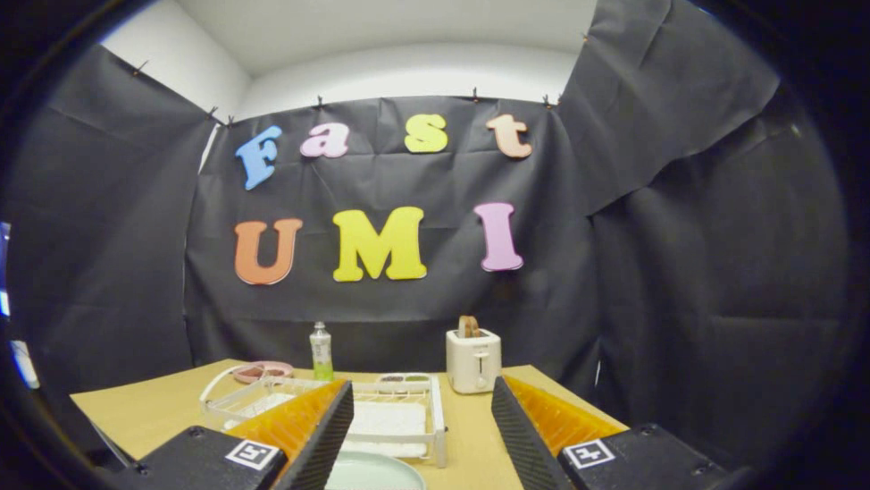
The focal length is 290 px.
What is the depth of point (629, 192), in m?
0.77
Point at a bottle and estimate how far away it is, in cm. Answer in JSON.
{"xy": [321, 352], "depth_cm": 72.7}
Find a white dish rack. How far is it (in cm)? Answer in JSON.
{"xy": [392, 415], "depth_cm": 51.9}
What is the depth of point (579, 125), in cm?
100.9
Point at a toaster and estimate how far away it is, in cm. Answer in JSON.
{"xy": [472, 360], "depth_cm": 66.2}
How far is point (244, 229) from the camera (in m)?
1.03
